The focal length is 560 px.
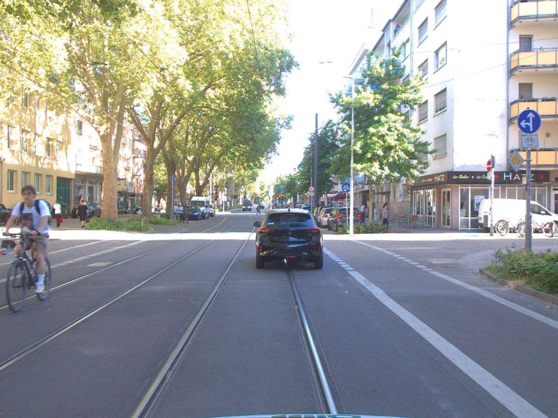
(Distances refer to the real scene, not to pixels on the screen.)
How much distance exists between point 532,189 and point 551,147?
3812 millimetres

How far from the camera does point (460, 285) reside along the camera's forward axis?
1146cm

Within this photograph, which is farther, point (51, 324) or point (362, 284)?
point (362, 284)

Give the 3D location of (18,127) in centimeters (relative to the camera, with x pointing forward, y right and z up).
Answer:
(4706, -2167, 648)

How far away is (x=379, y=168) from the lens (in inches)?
1285

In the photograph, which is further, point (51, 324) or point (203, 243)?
point (203, 243)

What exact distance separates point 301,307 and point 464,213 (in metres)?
28.1

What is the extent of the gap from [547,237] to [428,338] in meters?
22.8

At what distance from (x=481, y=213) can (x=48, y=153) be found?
40976mm

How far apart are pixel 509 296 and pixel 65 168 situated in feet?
179

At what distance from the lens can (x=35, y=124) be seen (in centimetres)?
5055

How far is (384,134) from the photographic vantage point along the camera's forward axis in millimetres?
34248

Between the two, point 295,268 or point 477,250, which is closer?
point 295,268

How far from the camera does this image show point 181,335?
684 centimetres

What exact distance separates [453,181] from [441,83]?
6.54 m

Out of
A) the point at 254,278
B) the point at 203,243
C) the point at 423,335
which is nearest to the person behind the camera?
the point at 423,335

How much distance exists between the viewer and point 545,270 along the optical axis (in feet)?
34.9

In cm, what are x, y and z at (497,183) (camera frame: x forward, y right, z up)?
(3312, 1291, 144)

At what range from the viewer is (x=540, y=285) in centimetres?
1080

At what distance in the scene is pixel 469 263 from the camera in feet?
50.9

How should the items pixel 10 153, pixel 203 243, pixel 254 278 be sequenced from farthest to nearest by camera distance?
pixel 10 153 > pixel 203 243 > pixel 254 278

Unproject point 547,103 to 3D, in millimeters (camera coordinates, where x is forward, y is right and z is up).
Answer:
(32149, 15458, 5798)

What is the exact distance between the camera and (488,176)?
28.9 m
